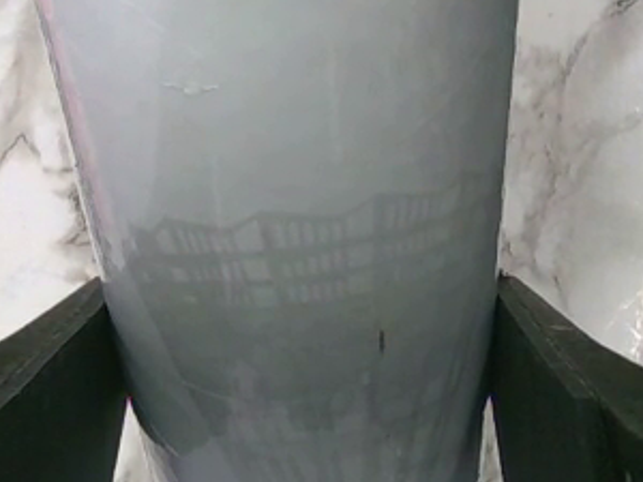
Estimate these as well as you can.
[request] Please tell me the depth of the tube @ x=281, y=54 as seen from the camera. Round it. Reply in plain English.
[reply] The depth of the tube @ x=281, y=54 is 0.09 meters.
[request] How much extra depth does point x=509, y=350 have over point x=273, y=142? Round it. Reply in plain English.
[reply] The camera's distance to point x=509, y=350 is greater than its distance to point x=273, y=142 by 0.03 meters.
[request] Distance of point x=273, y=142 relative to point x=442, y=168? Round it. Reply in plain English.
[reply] Going straight from point x=442, y=168 to point x=273, y=142 covers 0.02 meters.
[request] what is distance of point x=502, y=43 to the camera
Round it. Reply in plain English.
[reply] Point x=502, y=43 appears at a camera distance of 0.10 meters.
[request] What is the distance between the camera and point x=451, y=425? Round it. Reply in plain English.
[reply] The camera's distance to point x=451, y=425 comes out to 0.12 meters.
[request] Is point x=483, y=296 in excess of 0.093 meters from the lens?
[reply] Yes.
